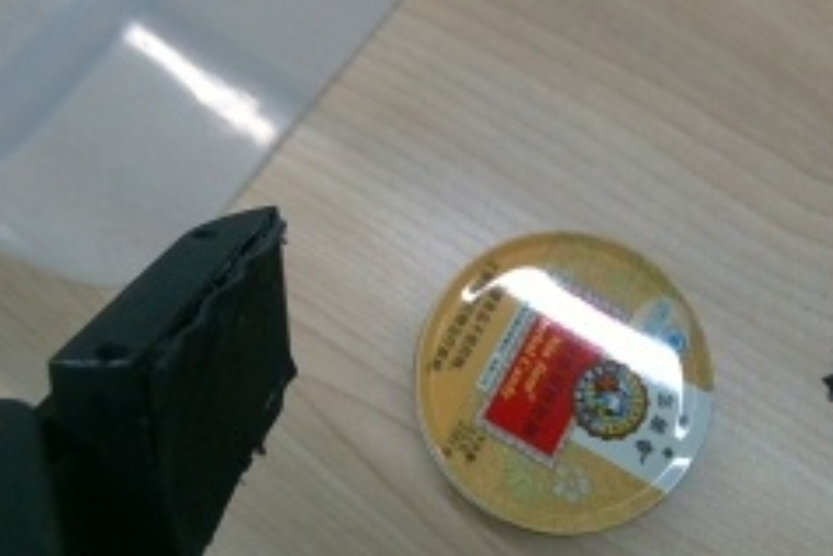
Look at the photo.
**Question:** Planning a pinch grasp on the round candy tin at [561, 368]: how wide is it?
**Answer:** 68 mm.

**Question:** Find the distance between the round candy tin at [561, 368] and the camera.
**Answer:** 177 mm.

